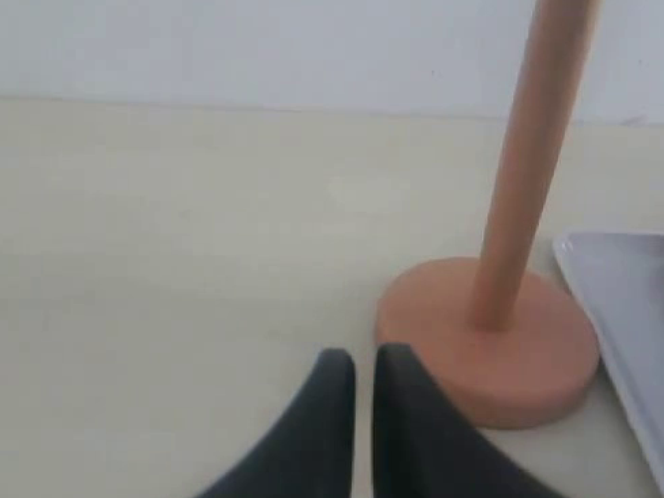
Operator: Compute the depth of pixel 59,310 in camera coordinates. Measure in m. Digits only.
Robot: 0.414
Operator: Compute the depth of pixel 557,299 in camera coordinates. Measure in m. Digits only.
Robot: 0.408
Operator: Compute the depth of pixel 65,2 in camera coordinates. Measure in m. Digits only.
Robot: 0.623
Operator: Compute the depth of pixel 330,130 in camera coordinates. Measure in m. Digits only.
Robot: 0.654
Operator: Compute the depth of pixel 306,479 in camera coordinates. Measure in m. Digits only.
Robot: 0.073
